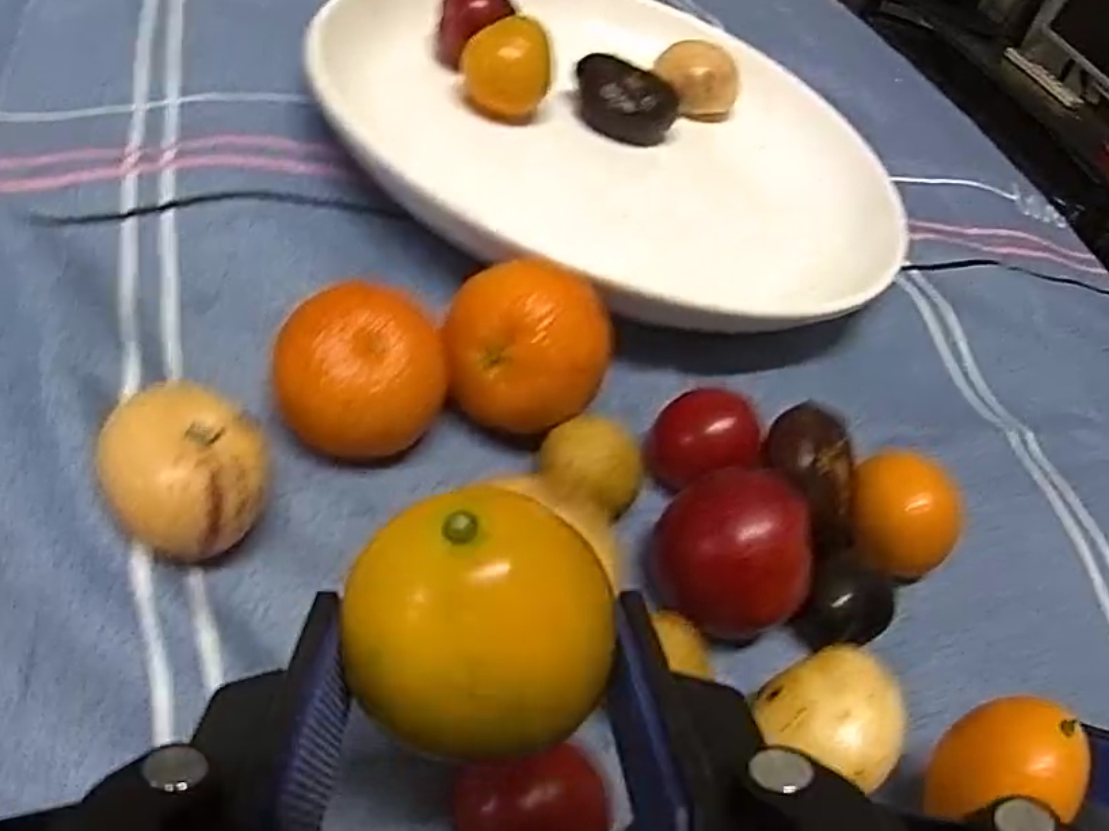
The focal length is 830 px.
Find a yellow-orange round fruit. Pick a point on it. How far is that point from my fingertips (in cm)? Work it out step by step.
Where the fingertips would meet: at (472, 616), depth ≈ 13.1 cm
Yellow-orange round fruit: at (475, 620), depth ≈ 9.6 cm
Forward = object depth - fingertip depth = 9.6 - 13.1 = -3.5 cm
Right of the fingertips ≈ 0.0 cm
Down from the fingertips ≈ -0.9 cm
Total distance = √(forward² + right² + down²) = √((-3.5)² + 0.0² + (-0.9)²) = 3.6 cm
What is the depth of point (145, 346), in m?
0.218
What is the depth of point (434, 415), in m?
0.212
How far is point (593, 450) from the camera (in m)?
0.210
